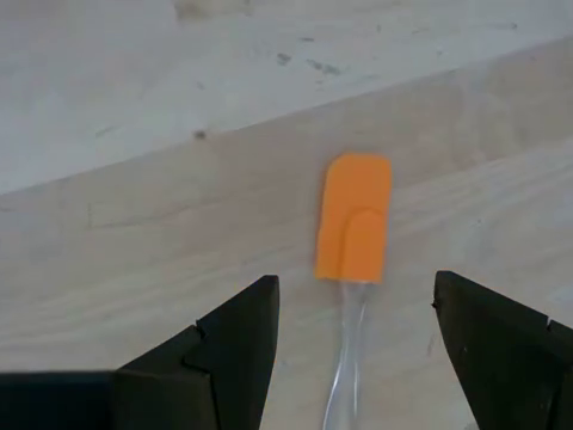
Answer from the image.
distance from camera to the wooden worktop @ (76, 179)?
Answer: It's roughly 17.0 cm from the lens.
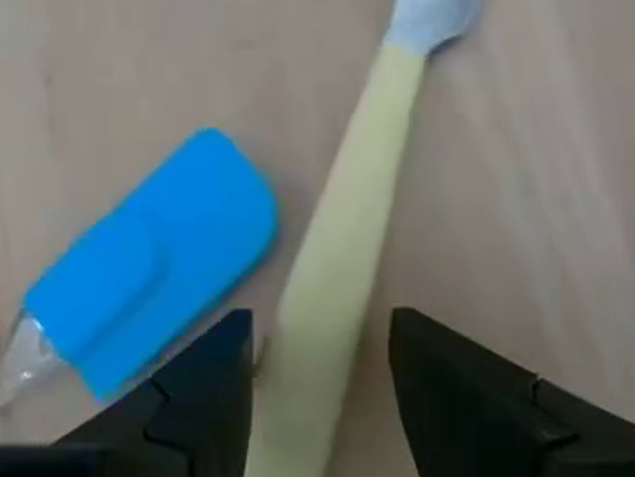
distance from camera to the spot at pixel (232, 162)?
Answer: It's roughly 11.9 cm from the lens.
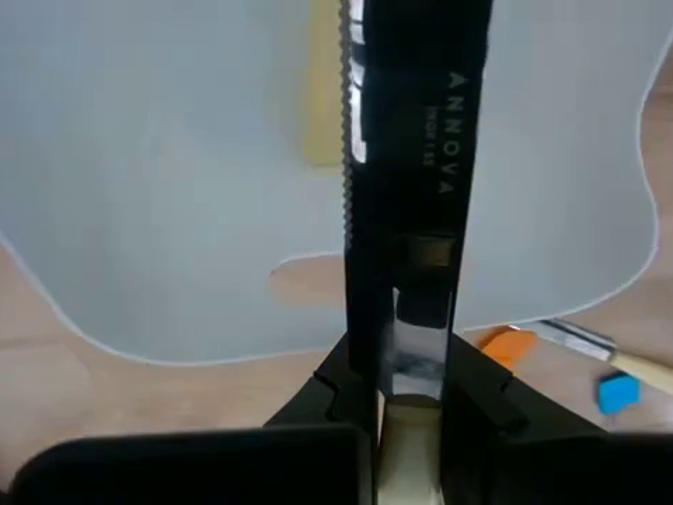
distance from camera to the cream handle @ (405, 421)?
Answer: It's roughly 7.6 cm from the lens.
